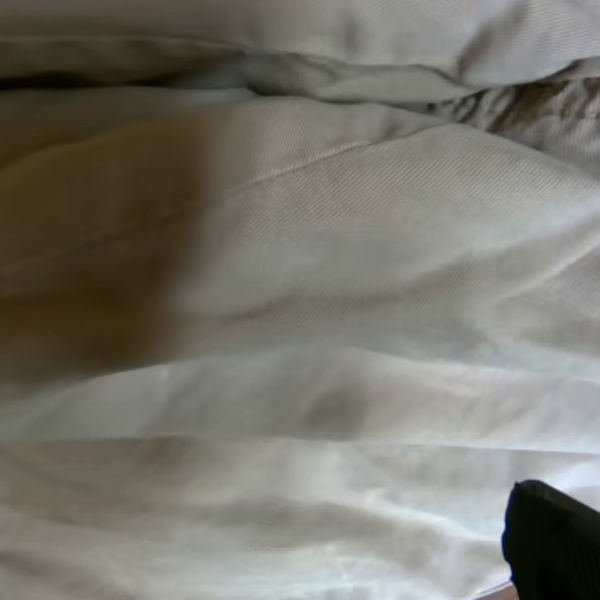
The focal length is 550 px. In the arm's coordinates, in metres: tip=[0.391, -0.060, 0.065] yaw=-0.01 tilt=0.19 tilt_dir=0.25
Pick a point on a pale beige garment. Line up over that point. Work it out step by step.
Pale beige garment: at (100, 294)
Spot straight below the gripper: (200, 322)
Gap right in the picture ≈ -0.027 m
Gap up in the picture ≈ 0.014 m
Picture right, in the arm's axes = (cos(yaw), sin(yaw)) = (cos(-0.01), sin(-0.01)) = (1.000, -0.010)
Picture up, in the arm's axes = (-sin(yaw), cos(yaw)) = (0.010, 1.000)
Move = gap right × picture right + gap up × picture up = -0.027 × (1.000, -0.010) + 0.014 × (0.010, 1.000) = (-0.027, 0.014) m
Goal = tip + move = (0.391, -0.060) + (-0.027, 0.014) = (0.364, -0.046) m
Distance to move = √((-0.027)² + 0.014²) = 0.030 m
Lined up already (within 0.02 m)? 0.030 ≥ 0.02, so no
